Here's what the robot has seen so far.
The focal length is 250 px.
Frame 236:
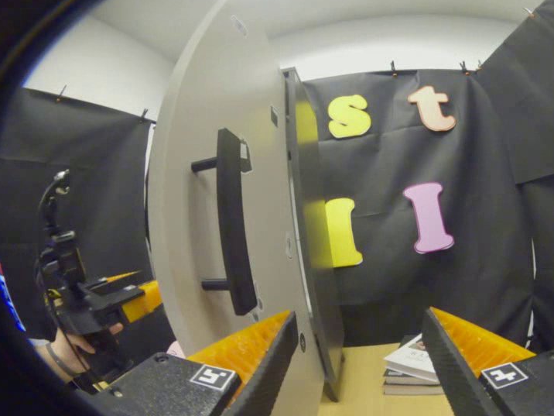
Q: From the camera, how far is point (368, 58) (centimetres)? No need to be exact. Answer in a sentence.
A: I'd estimate 102 cm.
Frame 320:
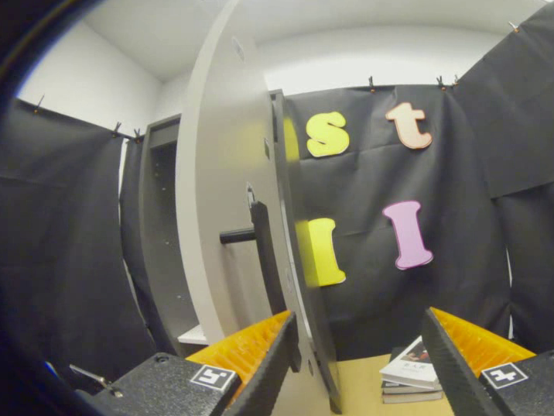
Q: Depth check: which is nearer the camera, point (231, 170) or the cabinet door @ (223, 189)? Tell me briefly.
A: Going with the cabinet door @ (223, 189).
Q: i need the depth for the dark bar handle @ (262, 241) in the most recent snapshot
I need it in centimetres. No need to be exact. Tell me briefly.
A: About 16 cm.
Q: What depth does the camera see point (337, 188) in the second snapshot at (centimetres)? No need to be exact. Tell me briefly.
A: 98 cm.
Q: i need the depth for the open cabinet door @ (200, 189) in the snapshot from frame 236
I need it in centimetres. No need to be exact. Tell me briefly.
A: Maybe 19 cm.
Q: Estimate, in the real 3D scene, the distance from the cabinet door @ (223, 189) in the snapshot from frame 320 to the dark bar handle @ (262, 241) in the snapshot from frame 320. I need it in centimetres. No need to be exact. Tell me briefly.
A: Close to 6 cm.
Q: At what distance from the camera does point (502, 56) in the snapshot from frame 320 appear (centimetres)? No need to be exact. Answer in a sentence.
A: I'd say 47 cm.
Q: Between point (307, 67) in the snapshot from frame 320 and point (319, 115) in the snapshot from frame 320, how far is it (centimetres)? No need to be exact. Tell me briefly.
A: ~44 cm
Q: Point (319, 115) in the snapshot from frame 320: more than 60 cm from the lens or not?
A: Yes.
